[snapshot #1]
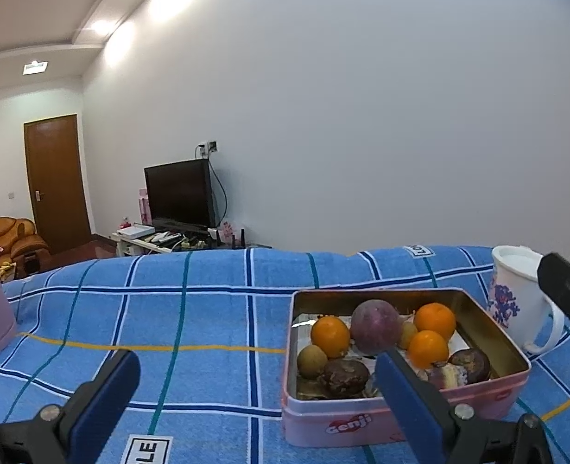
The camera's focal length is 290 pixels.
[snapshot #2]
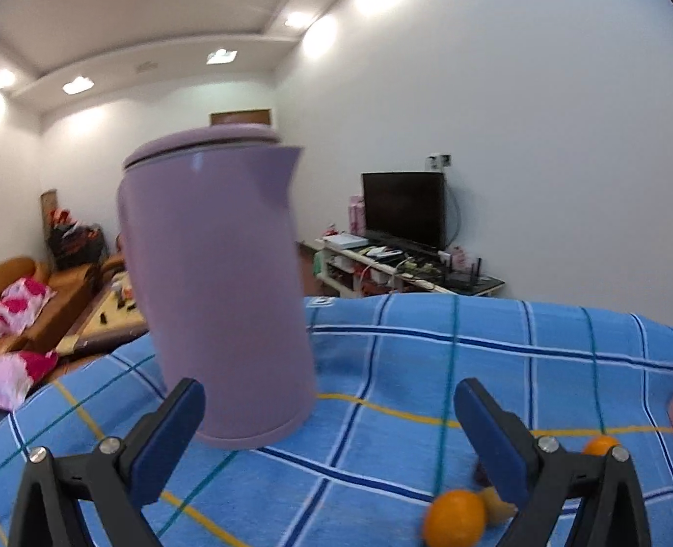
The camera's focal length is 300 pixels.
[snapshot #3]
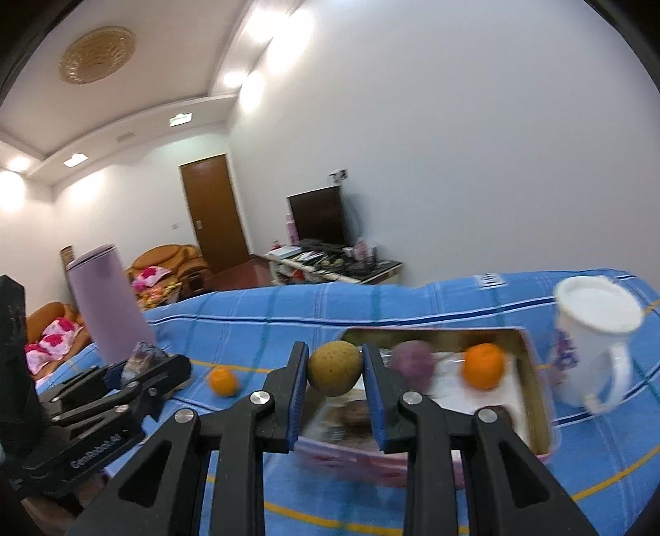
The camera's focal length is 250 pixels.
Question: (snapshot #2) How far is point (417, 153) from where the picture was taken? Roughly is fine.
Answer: 1.8 m.

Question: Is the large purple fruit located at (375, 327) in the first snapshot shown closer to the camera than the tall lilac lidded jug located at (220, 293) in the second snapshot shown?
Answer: No.

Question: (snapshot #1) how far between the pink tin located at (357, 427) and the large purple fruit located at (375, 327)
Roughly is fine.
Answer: 0.1 m.

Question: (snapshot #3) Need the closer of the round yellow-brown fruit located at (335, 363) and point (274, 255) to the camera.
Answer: The round yellow-brown fruit located at (335, 363).

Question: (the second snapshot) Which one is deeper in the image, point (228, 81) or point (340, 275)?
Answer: Point (228, 81).

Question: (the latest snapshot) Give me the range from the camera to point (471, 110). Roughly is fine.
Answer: 0.8 m.

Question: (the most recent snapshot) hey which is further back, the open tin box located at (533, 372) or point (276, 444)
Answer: The open tin box located at (533, 372).

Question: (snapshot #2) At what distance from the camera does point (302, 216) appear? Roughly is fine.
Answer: 3.8 m.

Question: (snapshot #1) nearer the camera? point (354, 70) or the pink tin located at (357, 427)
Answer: The pink tin located at (357, 427).

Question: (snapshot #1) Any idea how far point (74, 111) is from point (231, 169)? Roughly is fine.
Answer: 3.6 m.

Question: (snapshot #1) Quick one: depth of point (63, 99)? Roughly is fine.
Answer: 3.0 m.

